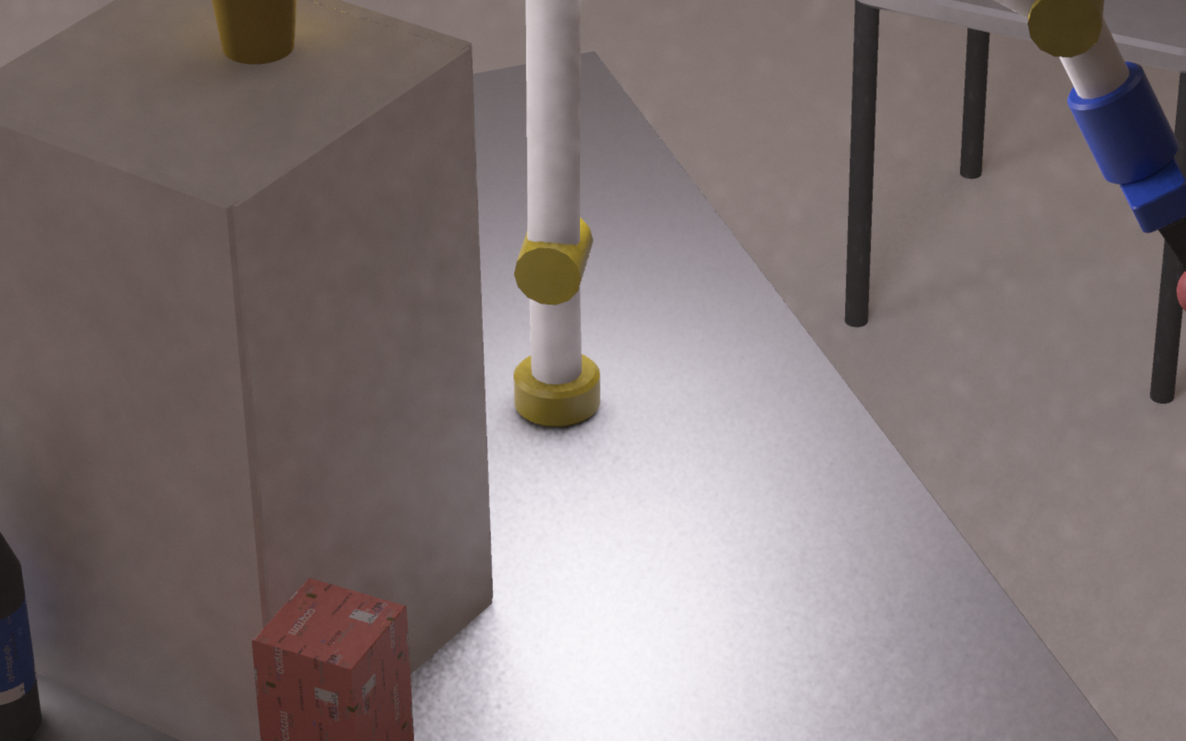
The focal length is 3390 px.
**Which of these is closer to the viewer: the spot at pixel (554,156) or the spot at pixel (996,132)?**
The spot at pixel (554,156)

**distance camera the spot at pixel (223,718)
[m]**
2.43m

**Which is nearer to us in this shot, the spot at pixel (520,349) or the spot at pixel (140,653)?**
The spot at pixel (140,653)

**Estimate depth: the spot at pixel (1123,736). [m]**
3.41m

**Does the spot at pixel (145,685) lie beyond 2m of the camera? (yes/no)**
Yes

